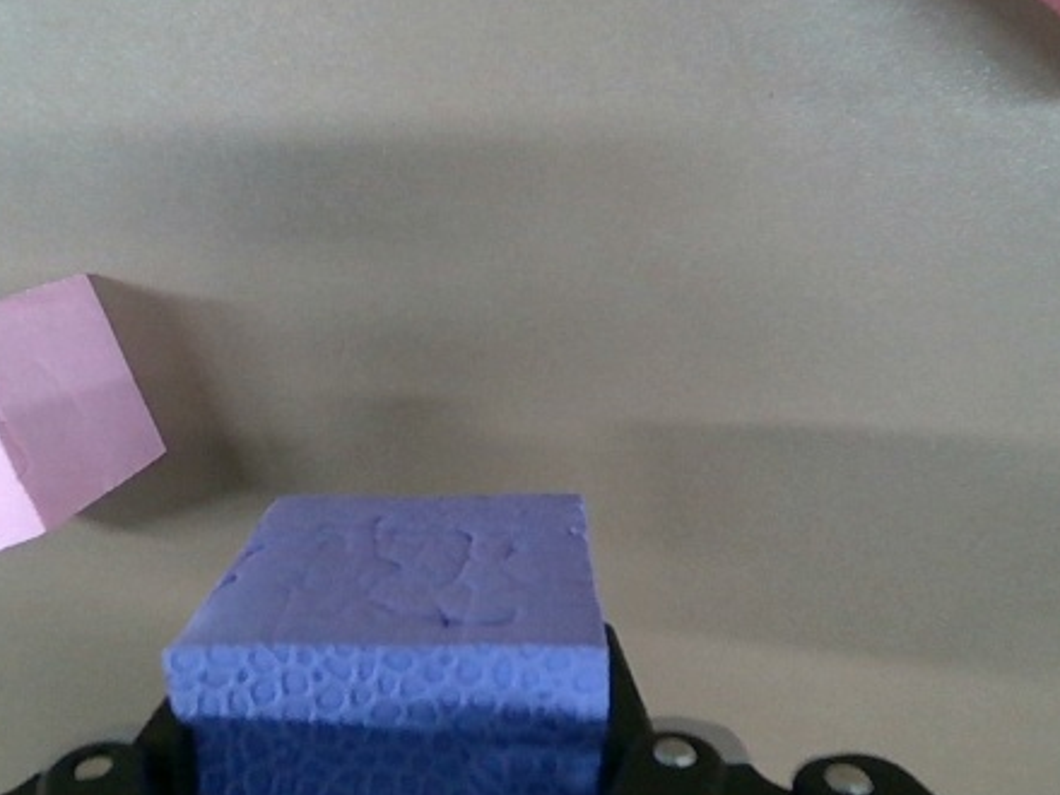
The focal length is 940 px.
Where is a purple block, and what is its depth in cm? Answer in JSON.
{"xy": [386, 680], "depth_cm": 11.6}
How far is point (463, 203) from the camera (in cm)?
25.6
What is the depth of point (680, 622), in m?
0.269
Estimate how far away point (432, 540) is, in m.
0.148
